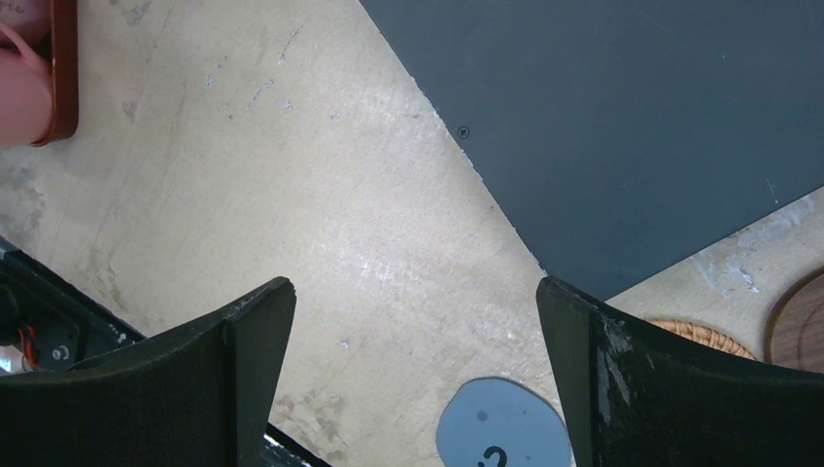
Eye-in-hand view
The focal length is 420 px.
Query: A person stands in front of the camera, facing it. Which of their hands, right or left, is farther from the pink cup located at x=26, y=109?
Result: left
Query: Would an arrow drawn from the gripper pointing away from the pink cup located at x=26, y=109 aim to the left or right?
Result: right
